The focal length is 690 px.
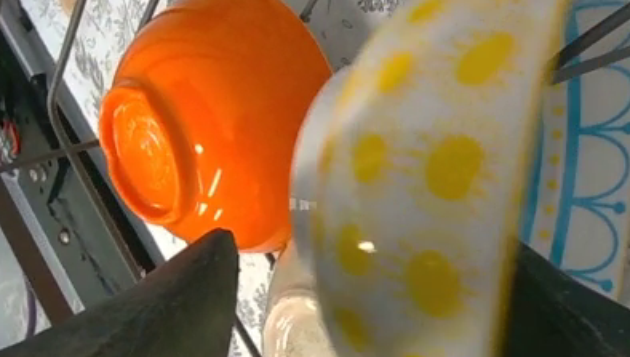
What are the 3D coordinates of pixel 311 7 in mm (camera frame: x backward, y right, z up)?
(-291, -1, 72)

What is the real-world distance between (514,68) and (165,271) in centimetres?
6.6

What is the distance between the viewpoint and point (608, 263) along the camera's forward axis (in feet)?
0.67

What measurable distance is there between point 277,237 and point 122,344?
0.18m

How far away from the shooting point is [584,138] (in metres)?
0.19

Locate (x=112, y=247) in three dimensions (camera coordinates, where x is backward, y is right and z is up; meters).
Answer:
(-0.510, -0.144, -0.049)

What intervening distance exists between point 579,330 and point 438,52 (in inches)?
2.13

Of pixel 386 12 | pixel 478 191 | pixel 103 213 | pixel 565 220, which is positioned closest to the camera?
pixel 478 191

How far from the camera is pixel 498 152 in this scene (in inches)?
4.25

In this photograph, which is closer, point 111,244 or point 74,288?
point 111,244

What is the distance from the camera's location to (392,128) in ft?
0.39

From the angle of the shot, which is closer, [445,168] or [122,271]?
[445,168]

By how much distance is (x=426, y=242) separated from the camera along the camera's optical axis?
0.11m

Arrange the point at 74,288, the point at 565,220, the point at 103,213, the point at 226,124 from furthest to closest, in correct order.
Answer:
the point at 74,288 → the point at 103,213 → the point at 226,124 → the point at 565,220

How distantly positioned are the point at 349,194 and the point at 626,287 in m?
0.14

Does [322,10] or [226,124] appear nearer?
[226,124]

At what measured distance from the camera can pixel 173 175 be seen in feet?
0.83

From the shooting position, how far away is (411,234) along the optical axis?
0.11m

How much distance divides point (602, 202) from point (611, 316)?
11.6 centimetres

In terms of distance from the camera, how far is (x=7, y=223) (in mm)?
300

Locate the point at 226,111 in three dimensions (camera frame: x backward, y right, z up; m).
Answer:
(-0.243, -0.030, 0.023)

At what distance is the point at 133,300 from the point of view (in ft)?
0.34

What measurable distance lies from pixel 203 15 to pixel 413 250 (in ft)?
0.56
